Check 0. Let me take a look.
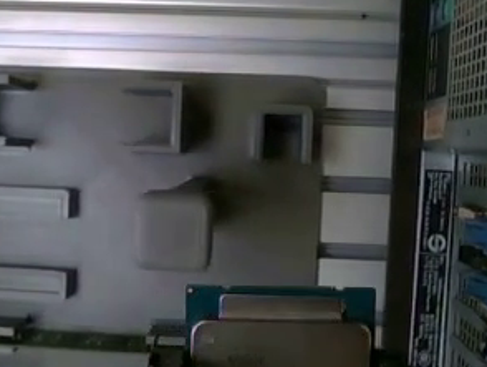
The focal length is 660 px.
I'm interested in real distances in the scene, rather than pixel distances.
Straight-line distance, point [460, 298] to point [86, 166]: 22.1 cm.
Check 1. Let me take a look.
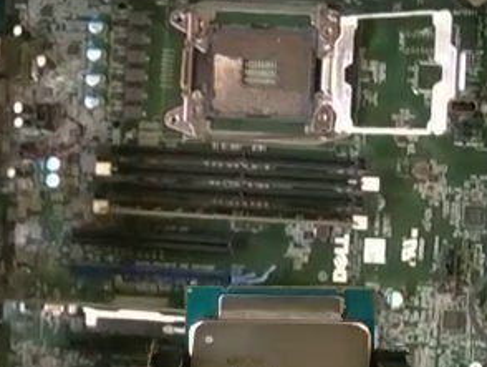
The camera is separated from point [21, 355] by 37.7 cm.
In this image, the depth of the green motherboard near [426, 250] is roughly 36.7 cm.
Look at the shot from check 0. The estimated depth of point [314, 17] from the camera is 38.3 cm.
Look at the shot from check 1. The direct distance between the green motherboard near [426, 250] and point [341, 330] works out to 22.4 cm.
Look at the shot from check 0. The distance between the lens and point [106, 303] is 38.7 cm.
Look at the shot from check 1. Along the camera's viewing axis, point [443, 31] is 32.7 cm out.
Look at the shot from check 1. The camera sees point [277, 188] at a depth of 36.5 cm.
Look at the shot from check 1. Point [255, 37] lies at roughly 35.9 cm from the camera.
